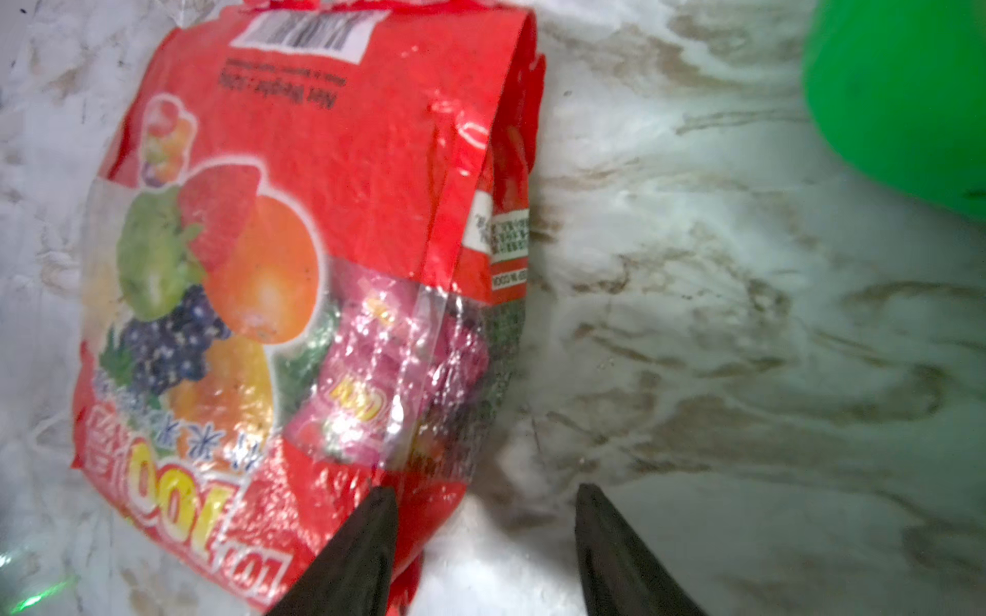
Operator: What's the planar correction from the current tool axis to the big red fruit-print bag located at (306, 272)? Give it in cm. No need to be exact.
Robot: Left: 5 cm, up: 6 cm
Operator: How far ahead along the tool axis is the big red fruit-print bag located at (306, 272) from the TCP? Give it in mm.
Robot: 21 mm
